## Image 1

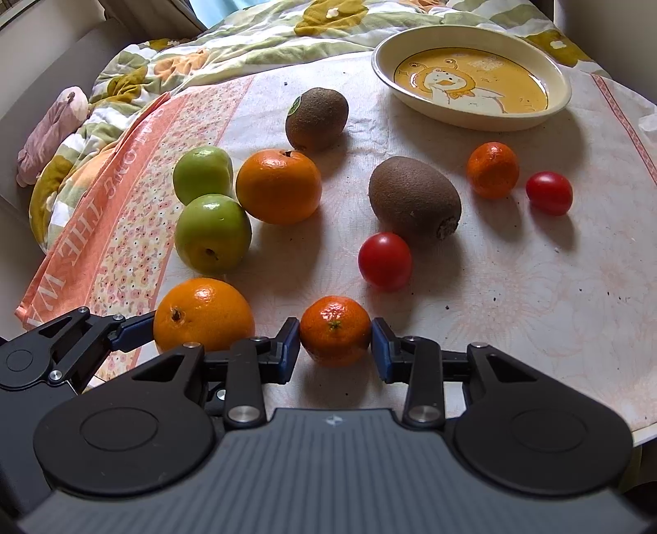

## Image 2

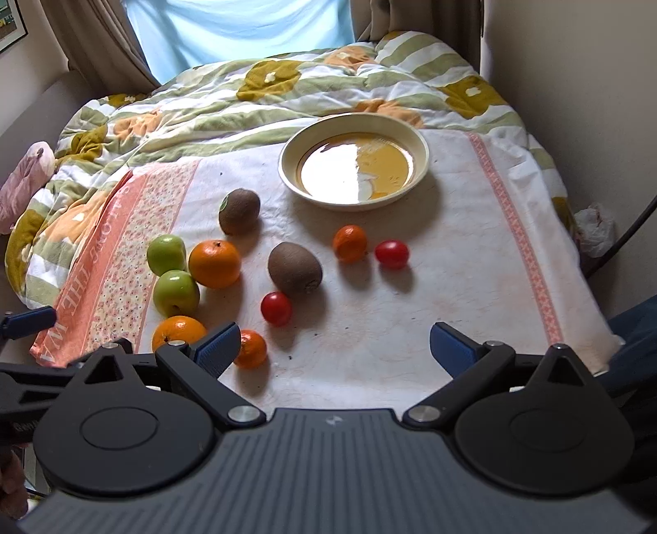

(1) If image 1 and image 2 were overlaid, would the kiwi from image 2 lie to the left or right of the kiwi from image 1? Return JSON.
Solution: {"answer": "left"}
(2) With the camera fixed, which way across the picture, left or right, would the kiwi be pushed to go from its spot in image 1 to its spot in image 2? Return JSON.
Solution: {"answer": "left"}
